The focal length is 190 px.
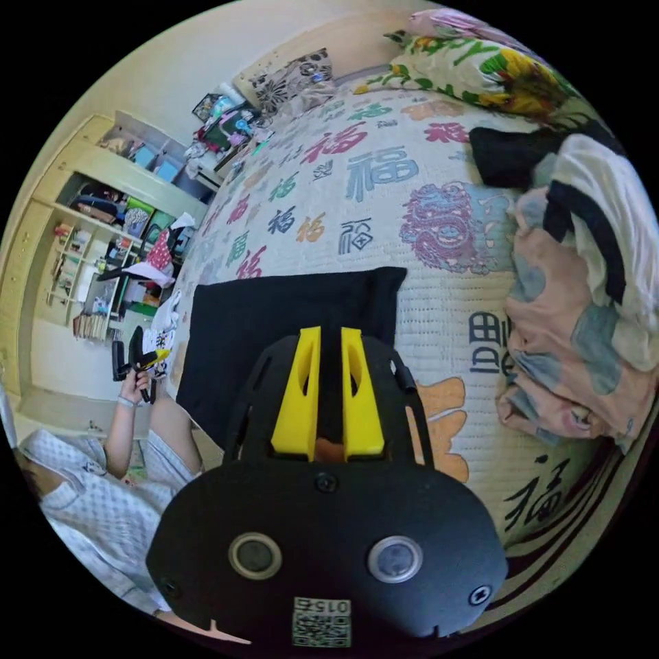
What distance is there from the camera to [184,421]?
0.475 m

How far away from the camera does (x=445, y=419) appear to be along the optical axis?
160 mm

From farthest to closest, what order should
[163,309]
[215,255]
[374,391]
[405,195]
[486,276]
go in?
[163,309], [215,255], [405,195], [486,276], [374,391]

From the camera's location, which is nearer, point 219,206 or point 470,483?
point 470,483

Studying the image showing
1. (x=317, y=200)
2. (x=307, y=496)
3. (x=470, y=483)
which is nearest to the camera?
(x=307, y=496)

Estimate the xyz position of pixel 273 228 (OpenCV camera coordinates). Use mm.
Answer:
(-121, -228, 366)

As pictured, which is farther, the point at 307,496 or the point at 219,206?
the point at 219,206

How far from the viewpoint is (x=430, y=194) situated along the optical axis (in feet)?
0.696

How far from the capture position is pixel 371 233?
24.6 cm

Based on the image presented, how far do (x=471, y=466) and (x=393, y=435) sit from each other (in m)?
0.171

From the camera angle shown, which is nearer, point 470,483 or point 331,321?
point 470,483

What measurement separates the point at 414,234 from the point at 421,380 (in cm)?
18.0

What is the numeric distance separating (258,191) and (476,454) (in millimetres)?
771

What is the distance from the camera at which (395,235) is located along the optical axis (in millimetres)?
228

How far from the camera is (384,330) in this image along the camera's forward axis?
0.683 ft

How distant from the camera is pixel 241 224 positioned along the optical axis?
472mm

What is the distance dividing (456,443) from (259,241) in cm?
48.6

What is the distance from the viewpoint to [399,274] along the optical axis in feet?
0.704

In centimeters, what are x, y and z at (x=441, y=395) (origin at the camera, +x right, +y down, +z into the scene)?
(11.2, 5.9, 16.8)

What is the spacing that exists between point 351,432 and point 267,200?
567mm

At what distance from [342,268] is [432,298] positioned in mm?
128

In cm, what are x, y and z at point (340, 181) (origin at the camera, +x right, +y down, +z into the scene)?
(2.0, -29.7, 30.2)

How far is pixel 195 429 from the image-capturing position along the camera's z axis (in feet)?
1.664
